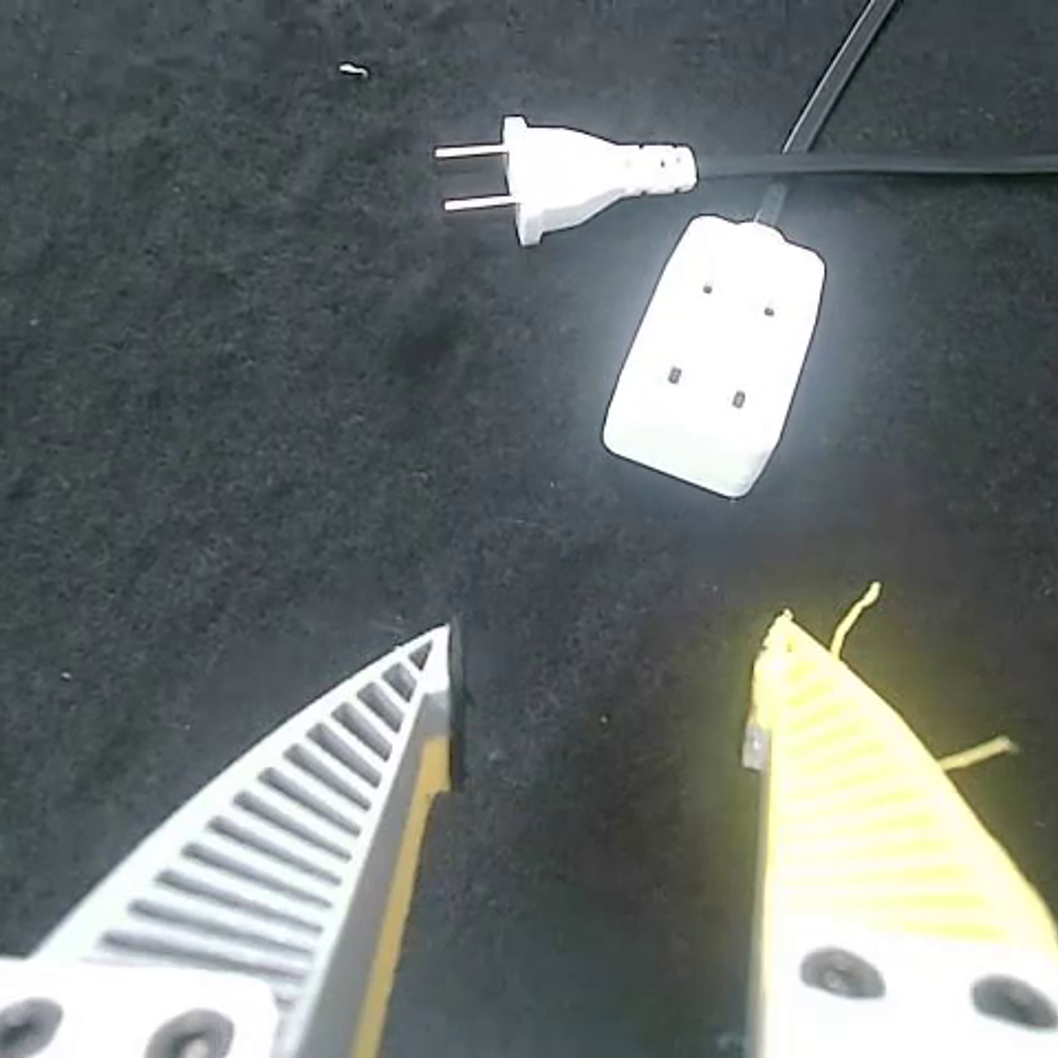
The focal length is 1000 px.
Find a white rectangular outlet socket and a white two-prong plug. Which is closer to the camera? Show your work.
White rectangular outlet socket: pixel (710, 373), depth ≈ 17.6 cm
White two-prong plug: pixel (569, 175), depth ≈ 19.9 cm
Comparison: 17.6 < 19.9
Answer: white rectangular outlet socket
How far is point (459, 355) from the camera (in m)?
0.197
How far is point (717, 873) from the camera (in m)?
0.165
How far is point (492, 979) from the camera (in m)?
0.156
